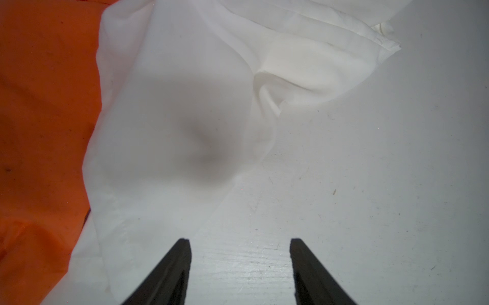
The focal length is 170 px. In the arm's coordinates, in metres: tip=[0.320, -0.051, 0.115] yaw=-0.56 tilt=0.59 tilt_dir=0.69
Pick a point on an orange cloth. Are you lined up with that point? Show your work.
Orange cloth: pixel (40, 105)
Where the gripper would land: (224, 205)
Error right in the picture ≈ -0.160 m
Error up in the picture ≈ 0.092 m
Picture right, in the arm's axes = (cos(yaw), sin(yaw)) = (cos(-0.56), sin(-0.56)) = (0.847, -0.531)
Picture up, in the arm's axes = (-sin(yaw), cos(yaw)) = (0.531, 0.847)
Move = error right * picture right + error up * picture up = -0.160 * (0.847, -0.531) + 0.092 * (0.531, 0.847) = (-0.087, 0.163) m
Target = tip + move = (0.320, -0.051) + (-0.087, 0.163) = (0.233, 0.112) m
Distance to move = sqrt((-0.087)^2 + 0.163^2) = 0.185 m
Lined up (within 0.02 m)? 0.185 >= 0.02, so no
